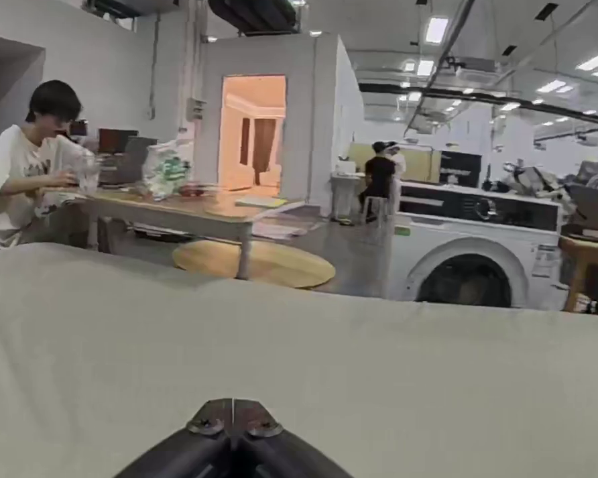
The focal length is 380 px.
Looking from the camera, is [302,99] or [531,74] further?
[531,74]

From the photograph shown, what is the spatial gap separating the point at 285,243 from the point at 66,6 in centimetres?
434.9

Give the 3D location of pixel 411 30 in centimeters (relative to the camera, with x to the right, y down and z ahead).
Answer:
(249.0, -425.7, 703.3)

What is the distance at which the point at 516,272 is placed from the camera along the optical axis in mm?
1171

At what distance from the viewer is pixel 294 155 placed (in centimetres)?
617.6

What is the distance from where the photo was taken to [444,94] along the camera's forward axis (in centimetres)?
716.2

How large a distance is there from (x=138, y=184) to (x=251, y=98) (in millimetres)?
5636

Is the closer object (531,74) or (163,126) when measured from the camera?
(163,126)

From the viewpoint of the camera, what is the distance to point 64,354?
0.48 m

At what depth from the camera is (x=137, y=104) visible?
5.57m

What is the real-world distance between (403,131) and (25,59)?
22.528 feet

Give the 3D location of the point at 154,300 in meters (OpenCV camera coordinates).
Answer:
(-0.304, 0.133, 0.763)

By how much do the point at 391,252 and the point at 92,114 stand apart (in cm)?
503.1

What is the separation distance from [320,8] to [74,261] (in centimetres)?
794.5

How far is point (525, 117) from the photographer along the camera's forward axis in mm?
6884

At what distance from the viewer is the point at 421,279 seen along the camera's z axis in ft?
4.10

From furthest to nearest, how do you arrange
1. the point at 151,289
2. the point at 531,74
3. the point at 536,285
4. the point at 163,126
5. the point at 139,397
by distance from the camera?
1. the point at 531,74
2. the point at 163,126
3. the point at 536,285
4. the point at 151,289
5. the point at 139,397

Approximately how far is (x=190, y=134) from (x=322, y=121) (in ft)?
7.17

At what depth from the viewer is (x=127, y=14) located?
5.08m

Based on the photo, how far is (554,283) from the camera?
115.8 cm

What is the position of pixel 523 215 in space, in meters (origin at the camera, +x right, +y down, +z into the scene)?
(0.746, -0.074, 1.135)

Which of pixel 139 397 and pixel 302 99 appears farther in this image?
pixel 302 99

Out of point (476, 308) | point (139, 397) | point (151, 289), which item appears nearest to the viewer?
point (139, 397)
